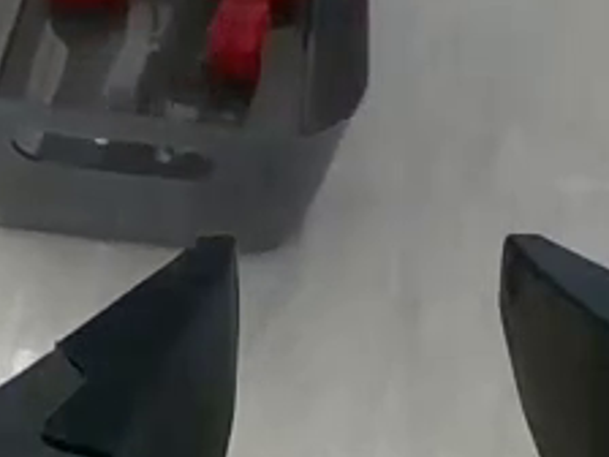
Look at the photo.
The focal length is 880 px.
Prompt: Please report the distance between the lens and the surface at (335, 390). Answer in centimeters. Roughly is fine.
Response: I'd say 29 cm.

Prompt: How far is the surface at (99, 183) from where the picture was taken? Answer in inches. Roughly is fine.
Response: Approximately 10 in.

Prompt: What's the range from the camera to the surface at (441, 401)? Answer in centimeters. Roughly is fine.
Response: It's roughly 29 cm from the lens.

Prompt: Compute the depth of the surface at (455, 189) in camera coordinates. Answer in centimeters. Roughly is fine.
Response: The depth is 33 cm.

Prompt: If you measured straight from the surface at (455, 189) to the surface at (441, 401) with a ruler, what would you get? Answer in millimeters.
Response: 83 mm

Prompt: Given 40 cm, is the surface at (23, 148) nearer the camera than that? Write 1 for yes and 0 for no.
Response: 1

